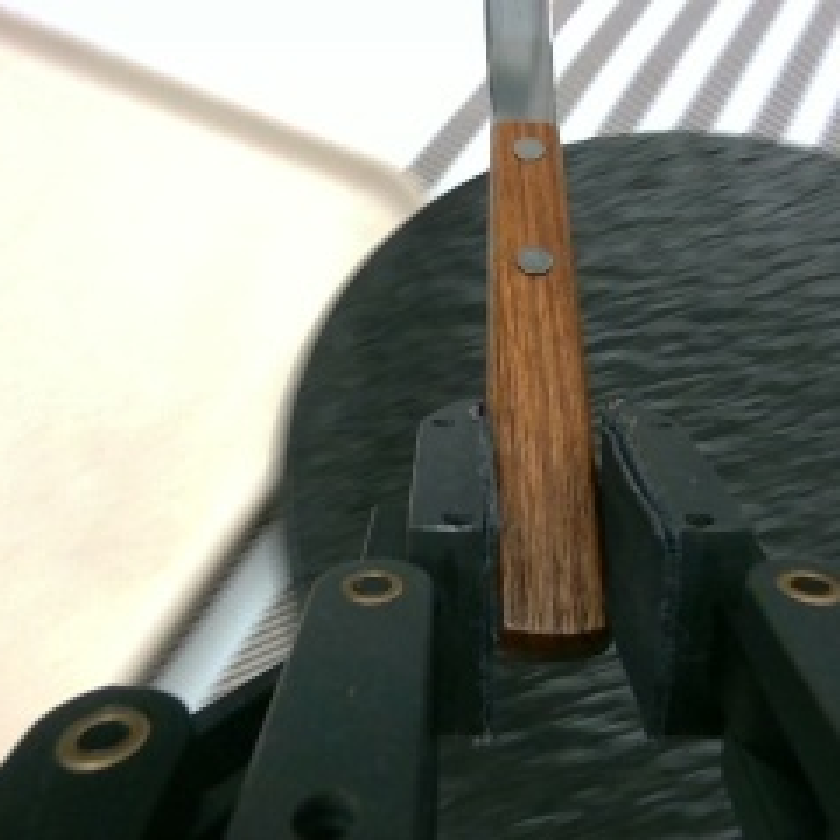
**Question:** Set the gripper width for the knife handle at (554, 617): how wide is it?
**Answer:** 1.3 centimeters

**Question:** Find the depth of the knife handle at (554, 617).
[A] 29.3 centimeters
[B] 8.6 centimeters
[C] 54.1 centimeters
[D] 15.9 centimeters
**Answer:** [B] 8.6 centimeters

